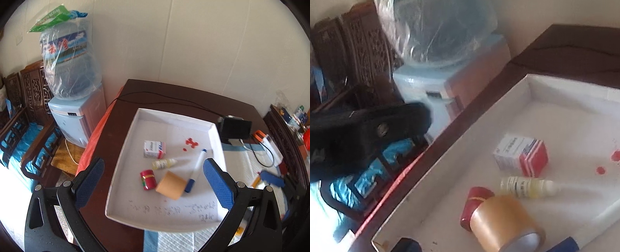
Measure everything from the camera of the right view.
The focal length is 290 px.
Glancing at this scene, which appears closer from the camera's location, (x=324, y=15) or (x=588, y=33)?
(x=588, y=33)

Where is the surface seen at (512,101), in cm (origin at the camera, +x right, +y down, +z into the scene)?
(6.3, -3.3, 38.8)

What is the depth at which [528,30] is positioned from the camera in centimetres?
73.6

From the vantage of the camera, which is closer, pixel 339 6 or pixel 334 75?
pixel 339 6

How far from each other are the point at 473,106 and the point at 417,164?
131mm

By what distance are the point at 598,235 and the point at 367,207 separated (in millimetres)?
871

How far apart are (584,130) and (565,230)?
14.0 centimetres

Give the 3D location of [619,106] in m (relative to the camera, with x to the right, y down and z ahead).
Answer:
(0.187, -0.027, 0.315)

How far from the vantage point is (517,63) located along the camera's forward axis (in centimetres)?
52.1

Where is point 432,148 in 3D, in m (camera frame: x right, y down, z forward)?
(-0.048, 0.032, 0.418)

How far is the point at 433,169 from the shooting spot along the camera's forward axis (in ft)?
1.052

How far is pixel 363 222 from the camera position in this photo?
3.017 ft

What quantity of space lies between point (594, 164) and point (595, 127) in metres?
0.062

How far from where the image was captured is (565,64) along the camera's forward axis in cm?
46.6

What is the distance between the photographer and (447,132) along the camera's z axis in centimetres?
43.4

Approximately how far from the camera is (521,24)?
2.422 ft

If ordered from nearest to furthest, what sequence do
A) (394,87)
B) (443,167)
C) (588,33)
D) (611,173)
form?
(611,173) → (443,167) → (588,33) → (394,87)

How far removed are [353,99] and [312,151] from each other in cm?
142.6

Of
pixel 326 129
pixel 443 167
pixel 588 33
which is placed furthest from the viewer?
pixel 588 33

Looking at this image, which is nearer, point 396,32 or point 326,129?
point 326,129

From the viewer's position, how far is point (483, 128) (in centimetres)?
36.1

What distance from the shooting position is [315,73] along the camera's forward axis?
148.8cm

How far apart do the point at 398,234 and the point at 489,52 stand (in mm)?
549
